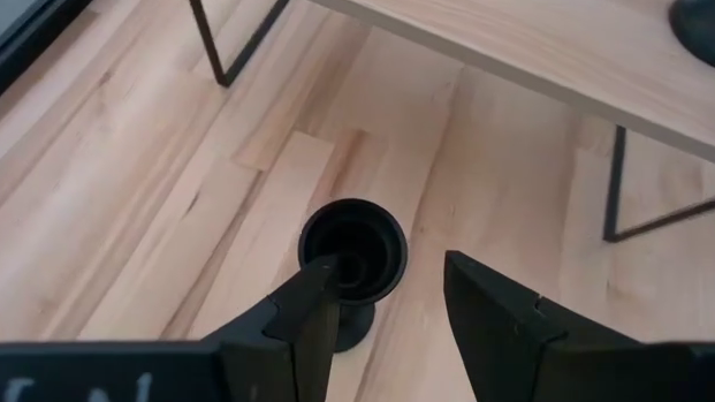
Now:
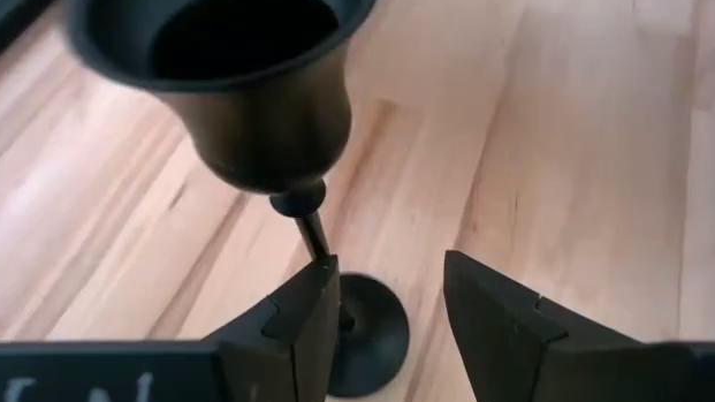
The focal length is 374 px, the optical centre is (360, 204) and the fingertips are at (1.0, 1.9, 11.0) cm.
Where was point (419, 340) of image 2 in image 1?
[381, 313]
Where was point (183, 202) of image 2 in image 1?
[199, 205]
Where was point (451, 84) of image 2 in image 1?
[409, 118]
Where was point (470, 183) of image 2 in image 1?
[419, 197]
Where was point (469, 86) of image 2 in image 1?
[422, 121]
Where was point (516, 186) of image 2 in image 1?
[453, 199]
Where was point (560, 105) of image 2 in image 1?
[487, 139]
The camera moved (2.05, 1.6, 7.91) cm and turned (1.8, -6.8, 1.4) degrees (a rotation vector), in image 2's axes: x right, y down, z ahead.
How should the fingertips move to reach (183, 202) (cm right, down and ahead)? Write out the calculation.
In image 1: (199, 205)
Lens distortion: small
Corrected for the turn = (199, 205) rotated by (-1.8, 6.8, -1.4) degrees = (249, 220)
Shift in x = 249 - 183 = 66 px
Pixels from centre = 249 - 360 = -111 px
Depth = (focal length · move right - pixels from centre · move ahead) / shift = (374 · 2.05 - (-111) · 7.91) / 66 = (766.7 - (-878.01)) / 66 = 1644.71 / 66 = 24.9 cm
Right of the camera = (x - centre x) · depth / focal length = (183 - 360) · 24.9 / 374 = -11.8 cm
Down from the camera = (y - centre y) · depth / focal length = (202 - 204) · 24.9 / 374 = -0.1 cm
From the fingertips = (right, down, depth) - fingertips = (-11.8, -0.1, 24.9) - (1.0, 1.9, 11.0) = (-12.8, -2.0, 13.9) cm
Between the fingers? no
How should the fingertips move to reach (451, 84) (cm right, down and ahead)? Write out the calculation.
In image 1: (409, 118)
Lens distortion: small
Corrected for the turn = (409, 118) rotated by (-1.8, 6.8, -1.4) degrees = (453, 127)
Shift in y = 127 - 84 = 43 px
Pixels from centre = 127 - 204 = -77 px
Depth = (focal length · move down - pixels from centre · move ahead) / shift = (374 · 1.6 - (-77) · 7.91) / 43 = (598.4 - (-609.07)) / 43 = 1207.47 / 43 = 28.1 cm
Right of the camera = (x - centre x) · depth / focal length = (451 - 360) · 28.1 / 374 = 6.8 cm
Down from the camera = (y - centre y) · depth / focal length = (84 - 204) · 28.1 / 374 = -9.0 cm
From the fingertips = (right, down, depth) - fingertips = (6.8, -9.0, 28.1) - (1.0, 1.9, 11.0) = (5.8, -10.9, 17.1) cm
Between the fingers? no
